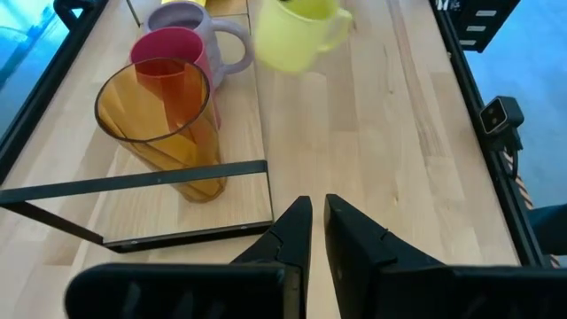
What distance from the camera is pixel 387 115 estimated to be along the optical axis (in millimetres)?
477

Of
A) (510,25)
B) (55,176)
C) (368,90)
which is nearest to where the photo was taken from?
(55,176)

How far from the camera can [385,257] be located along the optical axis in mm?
62

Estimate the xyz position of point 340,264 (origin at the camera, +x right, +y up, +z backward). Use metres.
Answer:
(0.015, -0.028, -0.078)

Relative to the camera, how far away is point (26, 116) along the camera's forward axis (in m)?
0.454

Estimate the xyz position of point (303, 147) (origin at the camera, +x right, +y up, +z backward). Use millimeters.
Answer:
(27, 23, -443)

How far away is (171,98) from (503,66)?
7.425 feet

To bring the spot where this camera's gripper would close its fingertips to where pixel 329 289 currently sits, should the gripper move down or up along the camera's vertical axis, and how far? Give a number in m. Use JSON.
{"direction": "down", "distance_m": 0.133}

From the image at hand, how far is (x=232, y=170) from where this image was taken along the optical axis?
0.712 ft

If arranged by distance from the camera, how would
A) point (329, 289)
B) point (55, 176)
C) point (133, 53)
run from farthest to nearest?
point (55, 176)
point (329, 289)
point (133, 53)

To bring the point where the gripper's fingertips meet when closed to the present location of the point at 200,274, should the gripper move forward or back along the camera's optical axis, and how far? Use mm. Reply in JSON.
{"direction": "back", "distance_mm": 74}

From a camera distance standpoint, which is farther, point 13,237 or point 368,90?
point 368,90

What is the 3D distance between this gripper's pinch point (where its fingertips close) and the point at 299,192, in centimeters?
29.6

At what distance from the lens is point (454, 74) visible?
529mm

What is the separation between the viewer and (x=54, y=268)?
353mm

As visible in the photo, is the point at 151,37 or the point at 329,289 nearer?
the point at 151,37

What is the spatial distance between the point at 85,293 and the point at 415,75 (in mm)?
583

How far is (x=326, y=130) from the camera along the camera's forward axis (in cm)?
45.9

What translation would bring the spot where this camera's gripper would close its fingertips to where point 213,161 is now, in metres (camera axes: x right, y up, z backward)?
(-0.080, 0.020, -0.170)

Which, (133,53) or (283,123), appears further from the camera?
(283,123)

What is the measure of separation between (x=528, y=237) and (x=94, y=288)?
485mm

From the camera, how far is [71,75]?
1.694 feet

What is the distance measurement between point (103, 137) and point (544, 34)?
2.788m

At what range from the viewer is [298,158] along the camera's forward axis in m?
0.434

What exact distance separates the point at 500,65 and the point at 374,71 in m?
1.881

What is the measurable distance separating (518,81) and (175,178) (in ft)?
7.433

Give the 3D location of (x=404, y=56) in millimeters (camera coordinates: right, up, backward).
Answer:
(229, 205, -550)
